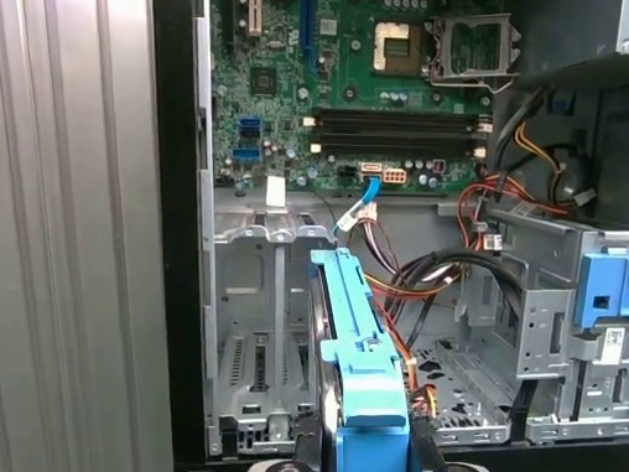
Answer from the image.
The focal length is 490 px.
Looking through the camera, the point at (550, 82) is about 40.0 centimetres away.
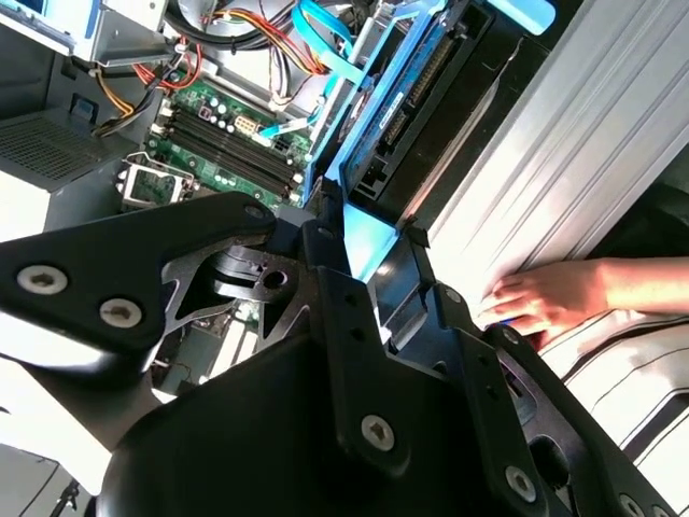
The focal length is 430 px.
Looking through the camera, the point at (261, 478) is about 5.7 centimetres away.
